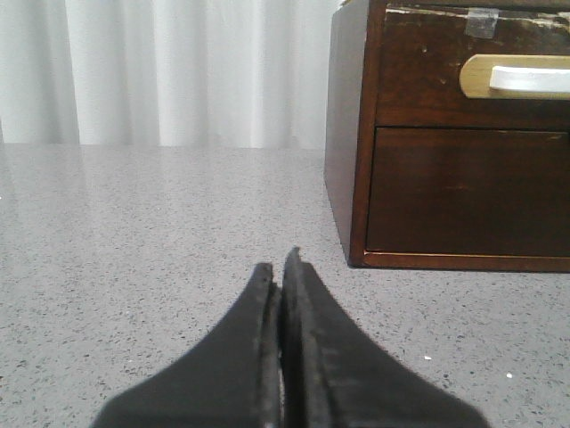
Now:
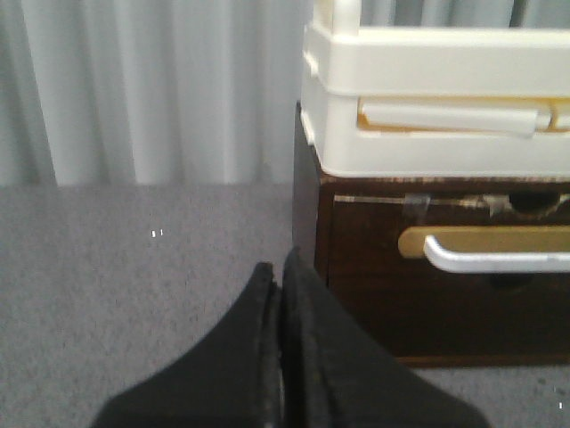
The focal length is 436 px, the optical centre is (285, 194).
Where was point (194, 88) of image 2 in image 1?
[225, 44]
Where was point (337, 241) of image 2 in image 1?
[388, 74]
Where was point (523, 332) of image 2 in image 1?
out of view
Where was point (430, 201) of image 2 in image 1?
[498, 17]
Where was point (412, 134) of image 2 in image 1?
out of view
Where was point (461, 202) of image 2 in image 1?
[534, 21]
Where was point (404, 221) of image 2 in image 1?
[467, 48]
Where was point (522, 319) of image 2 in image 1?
out of view
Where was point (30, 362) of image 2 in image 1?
[29, 251]
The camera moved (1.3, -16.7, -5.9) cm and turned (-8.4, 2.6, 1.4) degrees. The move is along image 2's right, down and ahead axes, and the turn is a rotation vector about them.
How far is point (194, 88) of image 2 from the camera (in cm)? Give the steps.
Same point in image 1: (225, 44)
Lens distortion: small
With the camera's turn undone = (225, 44) rotated by (8.4, -2.6, -1.4) degrees = (195, -31)
Disparity in y = -31 - 88 = -119 px
Pixels from centre = -31 - 194 = -225 px
Depth = (focal length * move down - pixels from centre * move ahead) / disparity = (436 * (-16.7) - (-225) * (-5.9)) / (-119) = (-7281.2 - 1327.5) / (-119) = -8608.7 / (-119) = 72.3 cm
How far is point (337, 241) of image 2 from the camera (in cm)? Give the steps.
Same point in image 1: (388, 74)
Lens distortion: small
With the camera's turn undone = (388, 74) rotated by (8.4, -2.6, -1.4) degrees = (368, 1)
Disparity in y = 1 - 241 = -240 px
Pixels from centre = 1 - 194 = -193 px
Depth = (focal length * move down - pixels from centre * move ahead) / disparity = (436 * (-16.7) - (-193) * (-5.9)) / (-240) = (-7281.2 - 1138.7) / (-240) = -8419.9 / (-240) = 35.1 cm
